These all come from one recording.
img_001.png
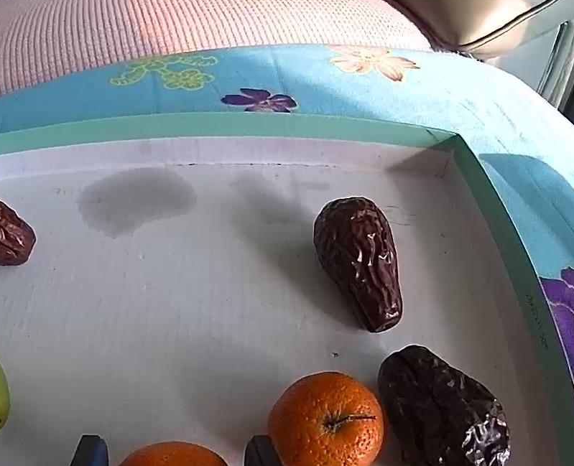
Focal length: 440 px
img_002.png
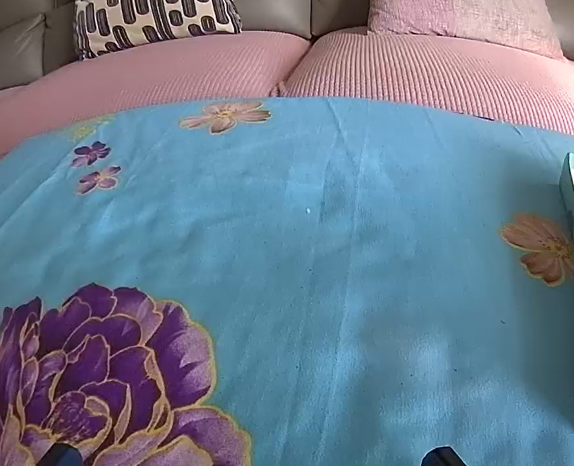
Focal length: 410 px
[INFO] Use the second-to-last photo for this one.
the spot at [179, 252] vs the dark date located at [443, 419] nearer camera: The dark date located at [443, 419]
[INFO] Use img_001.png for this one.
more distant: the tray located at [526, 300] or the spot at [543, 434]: The tray located at [526, 300]
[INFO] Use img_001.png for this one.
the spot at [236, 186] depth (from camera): 0.225 metres
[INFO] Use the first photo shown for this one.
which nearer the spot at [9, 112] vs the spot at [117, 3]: The spot at [9, 112]
